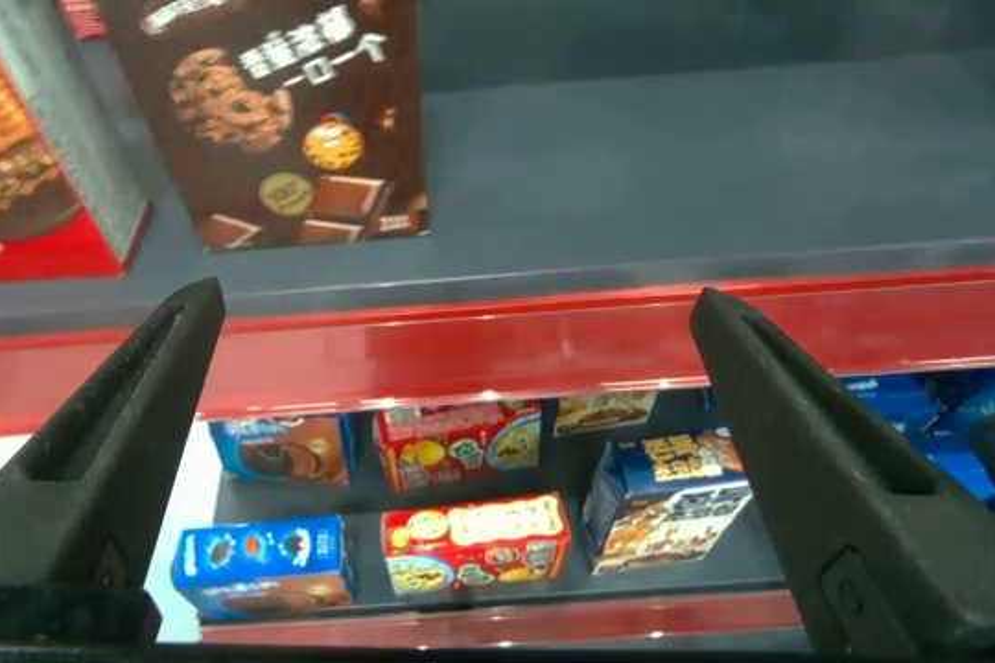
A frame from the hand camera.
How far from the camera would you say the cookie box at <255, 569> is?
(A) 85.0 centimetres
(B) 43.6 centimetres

B

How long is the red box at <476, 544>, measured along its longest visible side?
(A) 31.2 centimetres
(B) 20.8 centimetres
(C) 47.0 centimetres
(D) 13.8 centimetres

D

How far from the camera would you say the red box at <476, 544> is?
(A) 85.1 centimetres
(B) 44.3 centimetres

B

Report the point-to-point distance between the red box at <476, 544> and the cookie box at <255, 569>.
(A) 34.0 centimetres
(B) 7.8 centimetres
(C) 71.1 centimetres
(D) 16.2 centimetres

D

